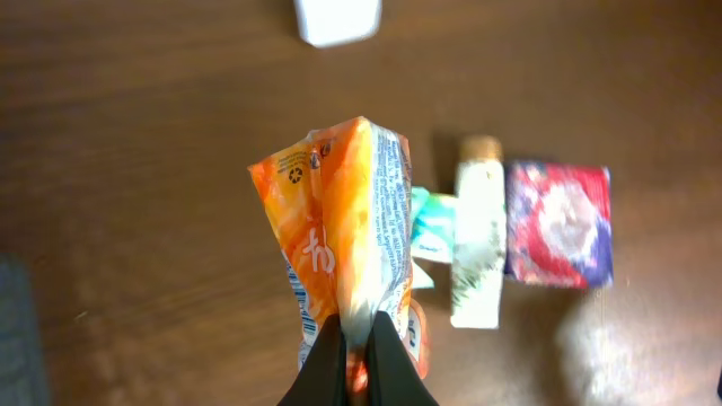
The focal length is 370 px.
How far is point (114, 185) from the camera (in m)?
0.399
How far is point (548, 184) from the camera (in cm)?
40.3
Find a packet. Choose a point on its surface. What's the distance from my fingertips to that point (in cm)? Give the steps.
Where the fingertips would meet: pixel (358, 333), depth ≈ 9.5 cm
Packet: pixel (560, 210), depth ≈ 39.8 cm
Ahead = object depth − fingertip depth = 39.8 − 9.5 = 30.3 cm
Right of the fingertips ≈ 21.7 cm
Down from the fingertips ≈ -2.7 cm
Straight-line distance = √(ahead² + right² + down²) = √(30.3² + 21.7² + (-2.7)²) = 37.4 cm
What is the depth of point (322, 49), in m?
0.458
